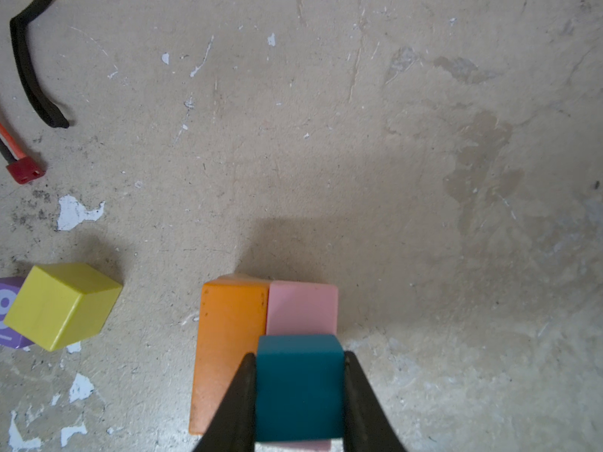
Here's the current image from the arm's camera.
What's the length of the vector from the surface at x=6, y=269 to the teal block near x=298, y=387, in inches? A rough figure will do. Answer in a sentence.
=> Going straight from the surface at x=6, y=269 to the teal block near x=298, y=387 covers 8 in.
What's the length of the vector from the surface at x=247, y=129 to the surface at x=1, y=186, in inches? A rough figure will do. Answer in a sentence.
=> Going straight from the surface at x=247, y=129 to the surface at x=1, y=186 covers 6 in.
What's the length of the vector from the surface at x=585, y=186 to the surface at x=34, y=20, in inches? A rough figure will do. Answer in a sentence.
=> Going straight from the surface at x=585, y=186 to the surface at x=34, y=20 covers 15 in.
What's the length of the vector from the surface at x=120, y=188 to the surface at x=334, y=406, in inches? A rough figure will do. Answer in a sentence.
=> Going straight from the surface at x=120, y=188 to the surface at x=334, y=406 covers 6 in.
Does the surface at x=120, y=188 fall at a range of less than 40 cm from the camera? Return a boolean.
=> True
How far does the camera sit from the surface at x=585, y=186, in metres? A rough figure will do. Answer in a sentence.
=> The distance between the lens and the surface at x=585, y=186 is 0.16 m.
